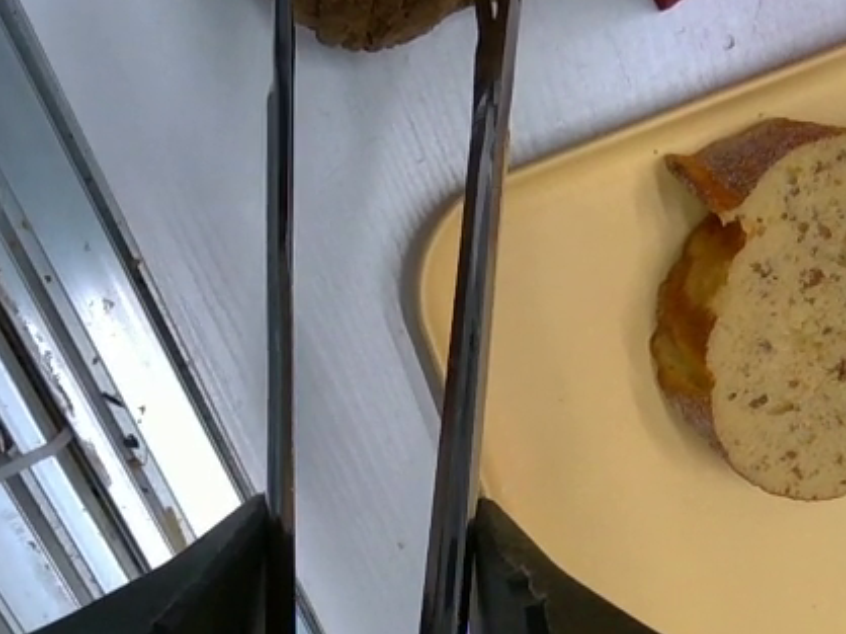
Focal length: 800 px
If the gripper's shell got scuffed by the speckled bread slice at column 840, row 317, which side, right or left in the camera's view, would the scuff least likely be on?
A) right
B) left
B)

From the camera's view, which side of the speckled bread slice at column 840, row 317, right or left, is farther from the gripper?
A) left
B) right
B)

